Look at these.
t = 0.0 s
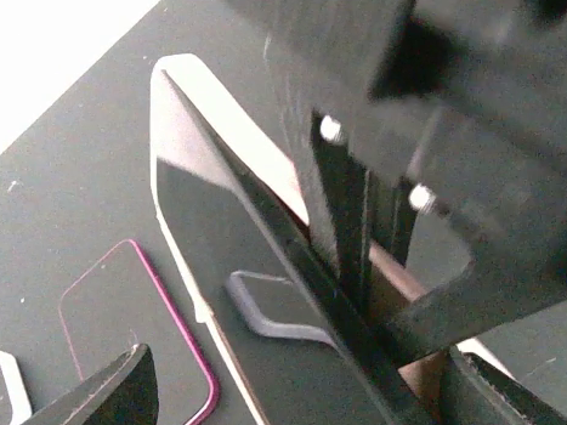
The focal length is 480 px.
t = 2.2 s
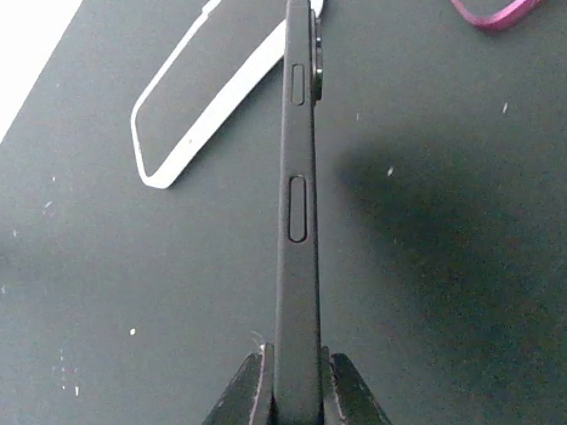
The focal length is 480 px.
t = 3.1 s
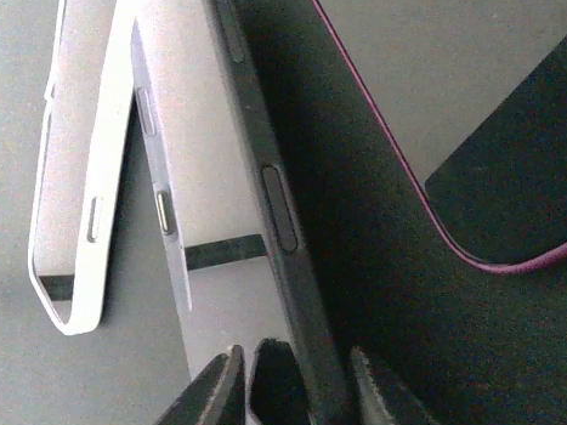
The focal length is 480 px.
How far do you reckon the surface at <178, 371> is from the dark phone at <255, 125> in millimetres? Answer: 98 mm
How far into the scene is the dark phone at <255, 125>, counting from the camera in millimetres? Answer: 86 mm
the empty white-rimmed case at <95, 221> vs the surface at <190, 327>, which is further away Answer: The empty white-rimmed case at <95, 221>
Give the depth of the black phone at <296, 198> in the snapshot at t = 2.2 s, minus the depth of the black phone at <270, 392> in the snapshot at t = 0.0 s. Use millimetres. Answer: -37 mm
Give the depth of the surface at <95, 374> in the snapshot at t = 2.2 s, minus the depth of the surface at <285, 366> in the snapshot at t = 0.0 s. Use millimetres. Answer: 184 mm
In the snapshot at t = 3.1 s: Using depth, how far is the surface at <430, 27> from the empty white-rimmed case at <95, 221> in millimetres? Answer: 147 mm
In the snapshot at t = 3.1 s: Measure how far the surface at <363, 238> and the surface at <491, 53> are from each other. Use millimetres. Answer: 43 mm
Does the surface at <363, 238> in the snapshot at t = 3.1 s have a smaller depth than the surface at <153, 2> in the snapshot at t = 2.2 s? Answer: Yes
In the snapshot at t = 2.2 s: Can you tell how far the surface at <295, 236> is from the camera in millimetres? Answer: 91 mm
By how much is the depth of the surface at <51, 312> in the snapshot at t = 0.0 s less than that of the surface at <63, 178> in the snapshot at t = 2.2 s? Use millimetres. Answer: 70 mm
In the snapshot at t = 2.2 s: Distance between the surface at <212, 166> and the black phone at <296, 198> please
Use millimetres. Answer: 179 mm
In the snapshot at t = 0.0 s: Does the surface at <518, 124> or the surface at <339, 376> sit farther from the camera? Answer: The surface at <339, 376>
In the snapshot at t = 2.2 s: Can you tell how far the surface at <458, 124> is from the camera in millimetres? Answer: 170 mm
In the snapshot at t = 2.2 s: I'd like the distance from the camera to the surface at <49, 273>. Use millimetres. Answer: 392 mm
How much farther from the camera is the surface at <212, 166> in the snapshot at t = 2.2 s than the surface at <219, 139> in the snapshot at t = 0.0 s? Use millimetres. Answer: 143 mm
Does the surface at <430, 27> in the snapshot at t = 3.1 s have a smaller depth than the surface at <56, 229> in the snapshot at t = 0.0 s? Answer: Yes
